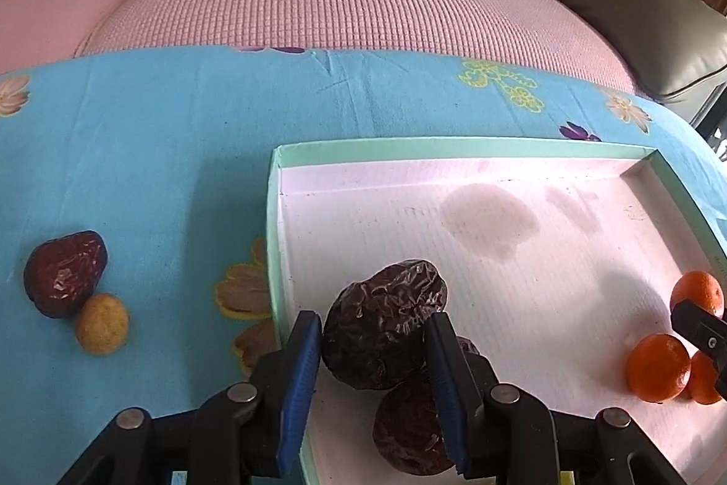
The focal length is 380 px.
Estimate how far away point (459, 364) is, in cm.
8.7
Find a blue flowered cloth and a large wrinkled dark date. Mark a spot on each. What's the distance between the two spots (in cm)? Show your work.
Blue flowered cloth: at (151, 147), depth ≈ 18.5 cm
Large wrinkled dark date: at (374, 325), depth ≈ 10.9 cm
Gap across the image ≈ 14.3 cm
Depth gap = 18.5 - 10.9 = 7.6 cm
Straight-line distance = sqrt(gap across the image^2 + depth gap^2) = sqrt(14.3^2 + 7.6^2) = 16.2 cm
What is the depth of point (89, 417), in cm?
10.3
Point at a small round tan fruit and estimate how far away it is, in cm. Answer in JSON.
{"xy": [102, 320], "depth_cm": 11.4}
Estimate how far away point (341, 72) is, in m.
0.253
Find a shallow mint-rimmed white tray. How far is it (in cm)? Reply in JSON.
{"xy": [559, 248], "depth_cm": 19.1}
